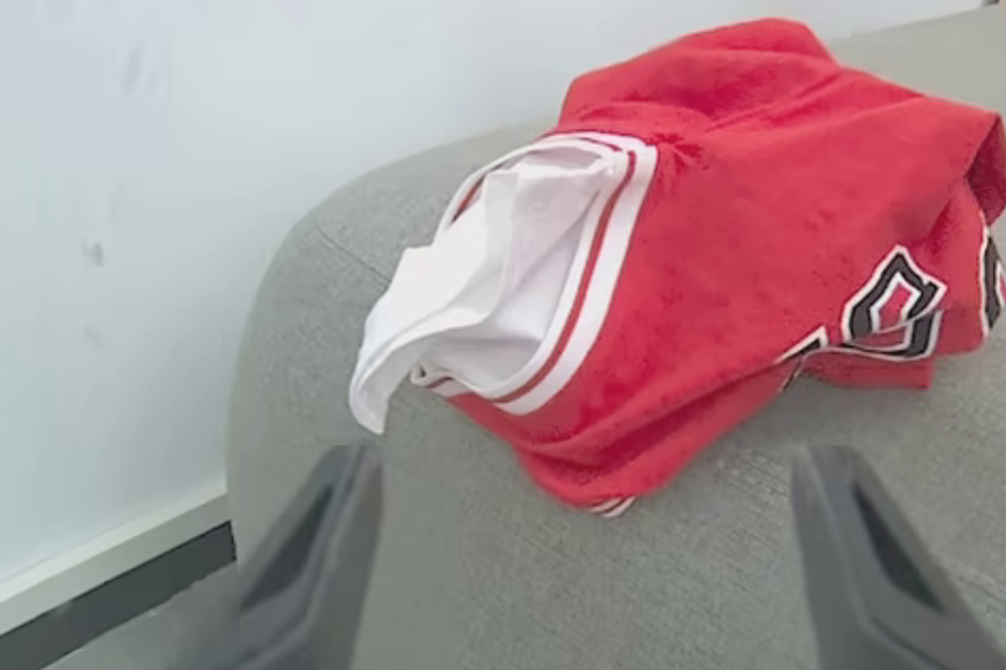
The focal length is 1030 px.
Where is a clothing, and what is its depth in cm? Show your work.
Position in the image: (724, 242)
Edges: (351, 393), (1002, 130)
Apparent size = √((1002 - 351)² + (393 - 130)²) = 702 px
Actual size ≈ 24.0 cm
Distance from the camera = focal length × actual size / apparent size = 1030 × 24.0 / 702 = 35.2 cm
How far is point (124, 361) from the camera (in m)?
0.574
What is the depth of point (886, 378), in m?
0.364
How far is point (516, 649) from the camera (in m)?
0.410
